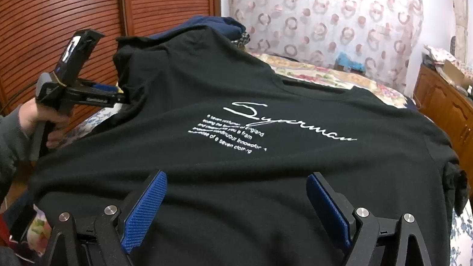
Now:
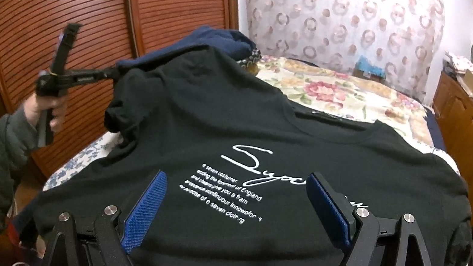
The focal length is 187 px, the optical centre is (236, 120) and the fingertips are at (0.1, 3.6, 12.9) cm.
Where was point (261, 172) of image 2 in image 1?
[260, 118]
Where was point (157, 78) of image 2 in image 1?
[162, 50]
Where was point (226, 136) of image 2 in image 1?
[225, 96]
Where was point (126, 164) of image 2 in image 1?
[132, 122]
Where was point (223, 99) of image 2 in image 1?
[220, 69]
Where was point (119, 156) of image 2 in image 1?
[124, 118]
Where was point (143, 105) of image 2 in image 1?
[148, 72]
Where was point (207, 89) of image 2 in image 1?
[206, 61]
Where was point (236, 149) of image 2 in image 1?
[235, 104]
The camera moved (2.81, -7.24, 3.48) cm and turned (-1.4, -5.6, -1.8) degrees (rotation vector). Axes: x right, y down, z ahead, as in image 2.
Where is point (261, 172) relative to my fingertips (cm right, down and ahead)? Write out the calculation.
Match in image 1: (260, 118)
Lens distortion: small
Corrected for the turn = (260, 118) rotated by (1.4, 5.6, 1.8) degrees = (279, 114)
Disparity in y = 114 − 172 = -58 px
Pixels from centre = 114 − 120 = -6 px
Depth = (focal length × move down − pixels from centre × move ahead) / disparity = (187 × (-7.24) − (-6) × 3.48) / (-58) = (-1353.88 − (-20.88)) / (-58) = -1333 / (-58) = 23.0 cm
Right of the camera ≈ 3.2 cm
Down from the camera ≈ 6.6 cm
Offset = (right, down, depth) − fingertips = (3.2, 6.6, 23.0) − (0.1, 3.6, 12.9) = (3.1, 3.0, 10.1) cm
Would the fingertips close on that exact spot? no
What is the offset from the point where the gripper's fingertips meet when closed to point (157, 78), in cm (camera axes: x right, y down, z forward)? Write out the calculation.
Match in image 1: (162, 50)
Lens distortion: too large to triangulate
Depth ≈ 28.9 cm
Right of the camera ≈ -13.2 cm
Down from the camera ≈ -7.1 cm
Offset = (right, down, depth) − fingertips = (-13.2, -7.1, 28.9) − (0.1, 3.6, 12.9) = (-13.3, -10.7, 16.0) cm
Would the fingertips close on that exact spot? no
